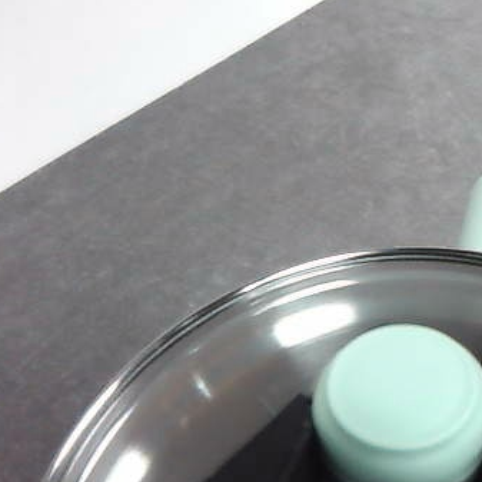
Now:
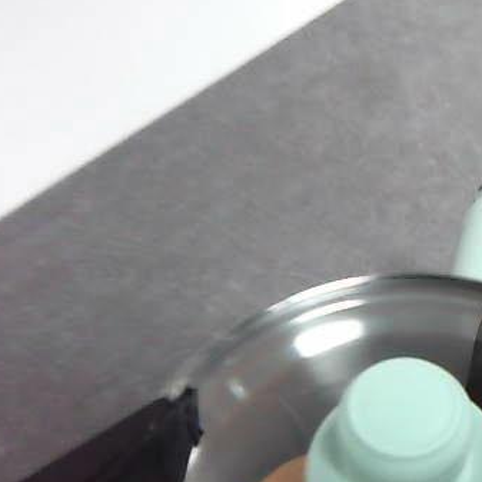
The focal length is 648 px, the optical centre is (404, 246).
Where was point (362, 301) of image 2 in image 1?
[355, 279]
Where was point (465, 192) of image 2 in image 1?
[468, 181]
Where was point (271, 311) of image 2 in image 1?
[246, 291]
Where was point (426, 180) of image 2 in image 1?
[427, 170]
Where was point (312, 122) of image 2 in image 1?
[305, 111]
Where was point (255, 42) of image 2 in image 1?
[246, 31]
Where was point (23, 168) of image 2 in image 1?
out of view
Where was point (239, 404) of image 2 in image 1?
[205, 402]
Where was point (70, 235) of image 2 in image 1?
[44, 228]
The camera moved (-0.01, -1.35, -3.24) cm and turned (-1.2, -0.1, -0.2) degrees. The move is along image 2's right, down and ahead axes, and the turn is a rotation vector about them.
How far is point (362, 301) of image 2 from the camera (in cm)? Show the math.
Same point in image 1: (355, 279)
Lens distortion: small
With the camera's turn undone = (355, 279) rotated by (1.2, 0.1, 0.2) degrees = (356, 265)
Disparity in y = 265 - 301 = -36 px
Pixels from centre = 265 - 246 = 19 px
Depth = (focal length * move down - pixels from centre * move ahead) / disparity = (648 * (-1.35) - 19 * (-3.24)) / (-36) = (-874.8 - (-61.56)) / (-36) = -813.24 / (-36) = 22.6 cm
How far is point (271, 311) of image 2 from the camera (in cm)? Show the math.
Same point in image 1: (246, 291)
Lens distortion: small
With the camera's turn undone = (246, 291) rotated by (1.2, 0.1, 0.2) degrees = (247, 277)
Disparity in y = 277 - 311 = -34 px
Pixels from centre = 277 - 246 = 31 px
Depth = (focal length * move down - pixels from centre * move ahead) / disparity = (648 * (-1.35) - 31 * (-3.24)) / (-34) = (-874.8 - (-100.44)) / (-34) = -774.36 / (-34) = 22.8 cm
